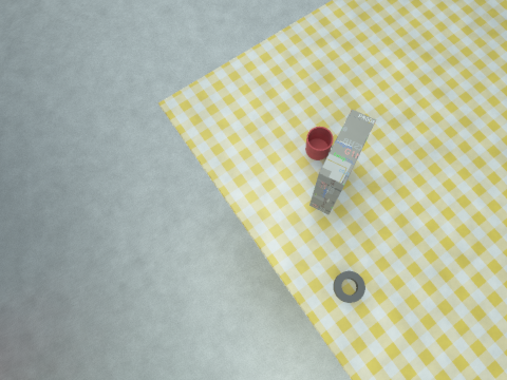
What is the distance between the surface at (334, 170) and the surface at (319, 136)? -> Roughly 9.5 inches
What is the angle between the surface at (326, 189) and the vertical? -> Roughly 0 deg
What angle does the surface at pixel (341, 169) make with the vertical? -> Roughly 90 deg
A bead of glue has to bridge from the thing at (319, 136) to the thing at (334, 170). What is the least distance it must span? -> Roughly 0.5 inches
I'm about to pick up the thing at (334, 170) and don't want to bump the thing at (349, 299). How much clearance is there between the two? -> Roughly 4.8 inches
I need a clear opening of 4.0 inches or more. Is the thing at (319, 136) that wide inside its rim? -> No
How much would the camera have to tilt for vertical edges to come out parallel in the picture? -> Roughly 72 deg
